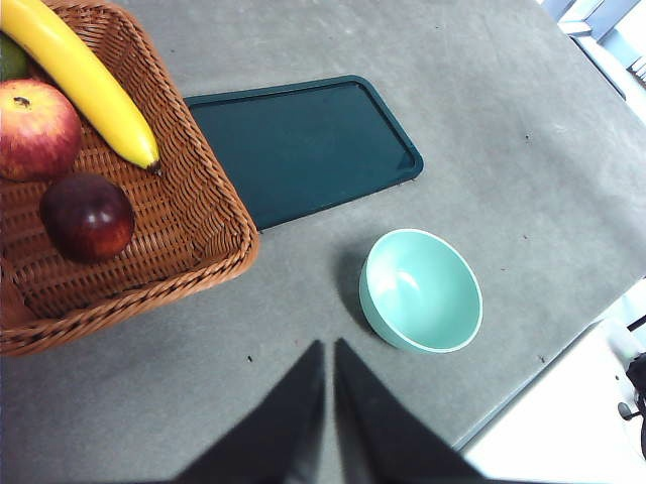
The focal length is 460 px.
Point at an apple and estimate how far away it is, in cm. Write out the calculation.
Position in the image: (36, 129)
Endpoints: (41, 81), (41, 179)
Size in pixels = 179 - 81 = 98 px
True size ≈ 7.3 cm
Depth = focal length × true size / size in pixels = 460 × 7.3 / 98 = 34.3 cm
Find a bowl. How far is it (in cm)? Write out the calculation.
Position in the image: (420, 291)
Endpoints: (358, 290), (480, 290)
Size in pixels = 480 - 358 = 122 px
True size ≈ 11.9 cm
Depth = focal length × true size / size in pixels = 460 × 11.9 / 122 = 44.9 cm
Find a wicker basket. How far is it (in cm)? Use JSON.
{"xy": [206, 248], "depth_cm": 38.8}
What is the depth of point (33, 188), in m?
0.37
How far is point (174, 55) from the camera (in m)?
0.51
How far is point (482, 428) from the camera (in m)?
0.44
